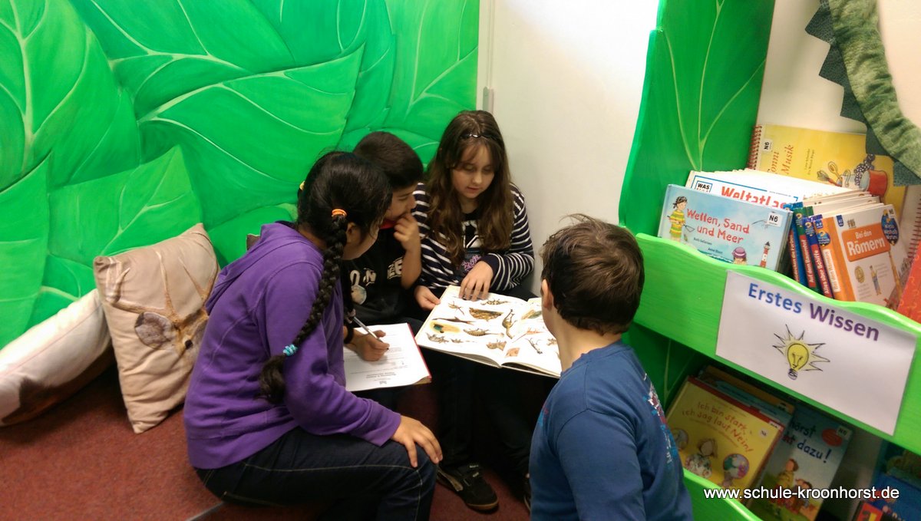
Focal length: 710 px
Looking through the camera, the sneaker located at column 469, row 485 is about 1.55 m away.
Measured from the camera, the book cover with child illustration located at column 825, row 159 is 1.26 m away.
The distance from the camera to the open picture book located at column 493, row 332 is 1.44 m.
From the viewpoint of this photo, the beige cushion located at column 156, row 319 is 1.38 m away.
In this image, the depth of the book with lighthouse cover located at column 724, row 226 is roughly 1.19 m.
